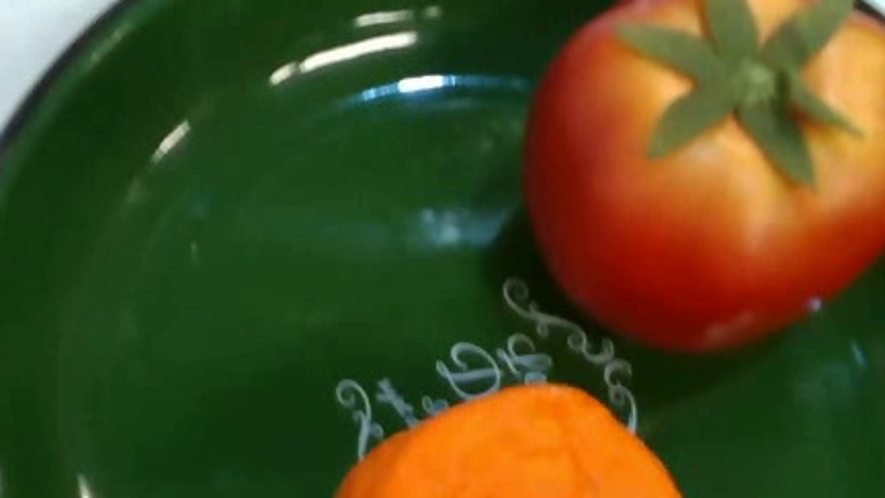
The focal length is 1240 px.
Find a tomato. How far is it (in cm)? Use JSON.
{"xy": [707, 230], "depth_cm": 22.3}
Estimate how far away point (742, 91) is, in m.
0.22
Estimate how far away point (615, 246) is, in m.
0.23
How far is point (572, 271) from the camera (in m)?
0.25
